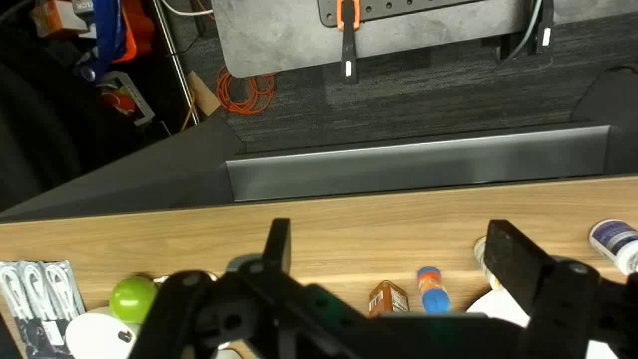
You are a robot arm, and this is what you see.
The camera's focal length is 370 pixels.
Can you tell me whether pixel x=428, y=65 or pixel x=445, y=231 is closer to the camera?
pixel x=445, y=231
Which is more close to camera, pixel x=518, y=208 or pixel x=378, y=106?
pixel x=518, y=208
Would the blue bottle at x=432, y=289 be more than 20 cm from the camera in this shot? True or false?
true
